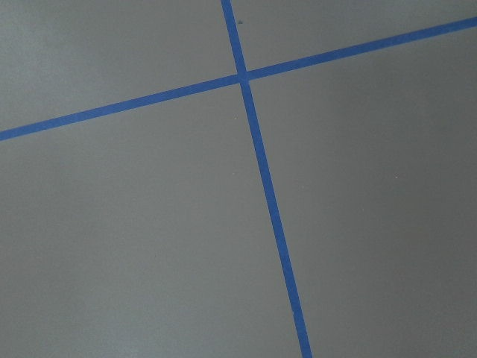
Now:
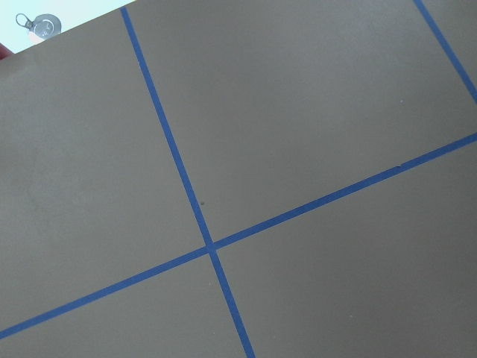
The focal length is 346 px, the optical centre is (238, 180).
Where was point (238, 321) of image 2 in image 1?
[263, 164]
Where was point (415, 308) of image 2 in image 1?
[468, 179]
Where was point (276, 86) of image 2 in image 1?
out of view
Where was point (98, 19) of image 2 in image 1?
out of view
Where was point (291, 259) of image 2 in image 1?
[338, 104]
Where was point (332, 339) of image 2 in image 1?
[366, 198]
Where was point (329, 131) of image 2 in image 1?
out of view
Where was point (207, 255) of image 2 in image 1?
[238, 85]
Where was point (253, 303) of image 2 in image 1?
[283, 147]
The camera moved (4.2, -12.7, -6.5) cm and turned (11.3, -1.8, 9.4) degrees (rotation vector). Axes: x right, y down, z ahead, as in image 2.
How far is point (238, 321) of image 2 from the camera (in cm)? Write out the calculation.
Match in image 1: (263, 164)
Lens distortion: small
With the camera's turn undone = (263, 164) rotated by (-11.3, 1.8, -9.4) degrees = (277, 228)
Shift in y = 228 - 321 = -93 px
Pixels from centre = 228 - 180 = 48 px
Depth = (focal length * move down - pixels from centre * move ahead) / shift = (346 * (-12.7) - 48 * (-6.5)) / (-93) = (-4394.2 - (-312)) / (-93) = -4082.2 / (-93) = 43.9 cm
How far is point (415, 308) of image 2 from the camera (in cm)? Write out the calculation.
Match in image 1: (468, 179)
Lens distortion: small
With the camera's turn undone = (468, 179) rotated by (-11.3, 1.8, -9.4) degrees = (488, 208)
Shift in y = 208 - 308 = -100 px
Pixels from centre = 208 - 180 = 28 px
Depth = (focal length * move down - pixels from centre * move ahead) / shift = (346 * (-12.7) - 28 * (-6.5)) / (-100) = (-4394.2 - (-182)) / (-100) = -4212.2 / (-100) = 42.1 cm
